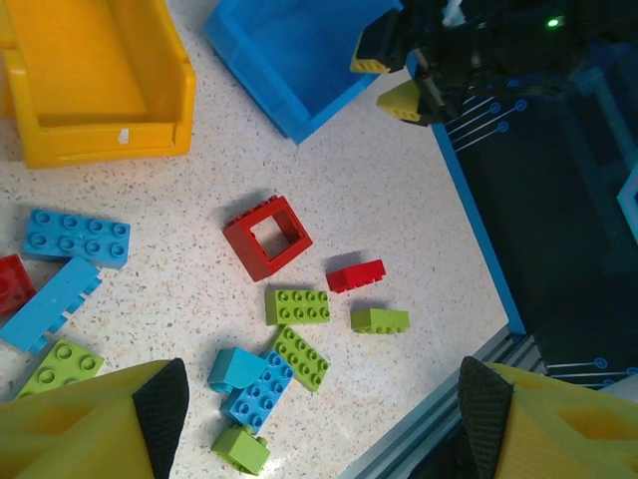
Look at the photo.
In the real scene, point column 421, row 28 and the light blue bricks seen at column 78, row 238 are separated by 33.3 centimeters, point to point.
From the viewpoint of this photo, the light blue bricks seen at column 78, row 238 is 27.2 centimeters away.
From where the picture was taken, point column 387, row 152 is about 58.3 centimeters away.
